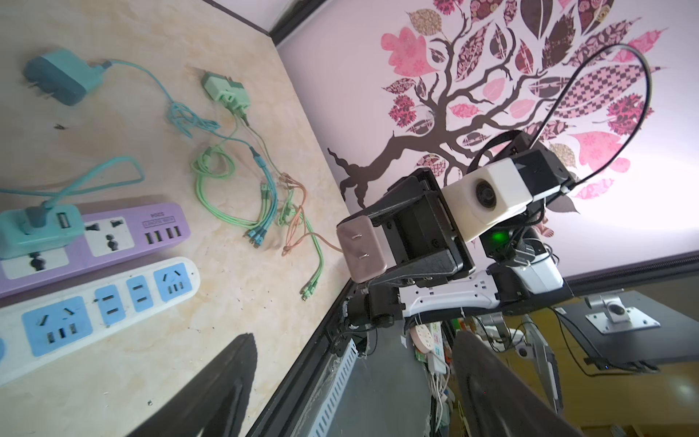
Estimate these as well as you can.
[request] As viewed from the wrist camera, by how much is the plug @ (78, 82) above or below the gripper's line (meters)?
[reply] 0.082 meters up
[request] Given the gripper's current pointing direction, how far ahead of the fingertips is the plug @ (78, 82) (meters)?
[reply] ~0.245 meters
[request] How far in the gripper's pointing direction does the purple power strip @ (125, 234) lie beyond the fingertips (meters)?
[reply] ~0.163 meters
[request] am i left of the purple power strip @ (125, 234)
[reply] no
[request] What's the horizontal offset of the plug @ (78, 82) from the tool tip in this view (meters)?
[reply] 0.305 meters left
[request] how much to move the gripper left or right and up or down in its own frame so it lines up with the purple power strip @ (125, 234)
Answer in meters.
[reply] 0.242 meters left, 0.053 meters down
